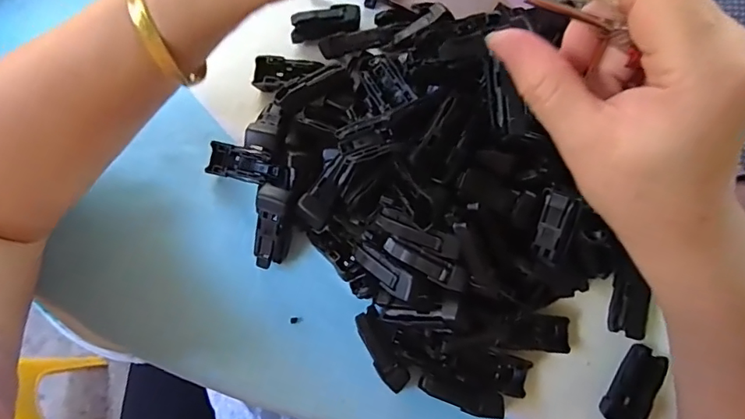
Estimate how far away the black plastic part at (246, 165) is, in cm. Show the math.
Edges: (210, 156), (288, 172)
Actual size ~ 4.8 cm
Size in pixels = sqrt((288 - 210)**2 + (172 - 156)**2) = 80 px
Focal length ~ 490 px
Distance from the camera = focal length * actual size / size in pixels = 490 * 4.8 / 80 = 29.4 cm
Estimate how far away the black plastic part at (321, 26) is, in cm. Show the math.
Edges: (292, 30), (360, 16)
Actual size ~ 4.7 cm
Size in pixels = sqrt((360 - 292)**2 + (30 - 16)**2) = 69 px
Distance from the camera = focal length * actual size / size in pixels = 490 * 4.7 / 69 = 33.4 cm
